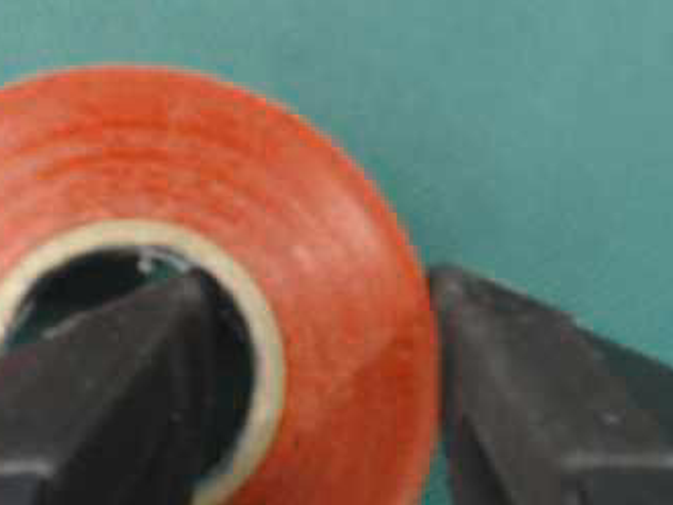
Prompt: How far is the spot at pixel 127,230 from me, looking through this camera?
(A) 0.079 metres (B) 0.486 metres (C) 0.265 metres (D) 0.145 metres
Response: (D)

Prompt: what depth is the orange tape roll at 342,348 at
(A) 0.149 metres (B) 0.105 metres (C) 0.212 metres (D) 0.074 metres
Response: (A)

Prompt: What is the depth value of the spot at pixel 70,11?
(A) 0.106 metres (B) 0.169 metres
Response: (B)

Prompt: Determine the distance from the spot at pixel 543,90 to the orange tape roll at 342,348.
(A) 0.052 metres (B) 0.094 metres (C) 0.172 metres
Response: (A)

Prompt: Could you estimate how far the spot at pixel 543,90 is from the camera?
(A) 0.334 metres (B) 0.179 metres
Response: (B)

Prompt: Compute the depth of the spot at pixel 586,420 in camera coordinates.
(A) 0.098 metres (B) 0.208 metres
Response: (A)

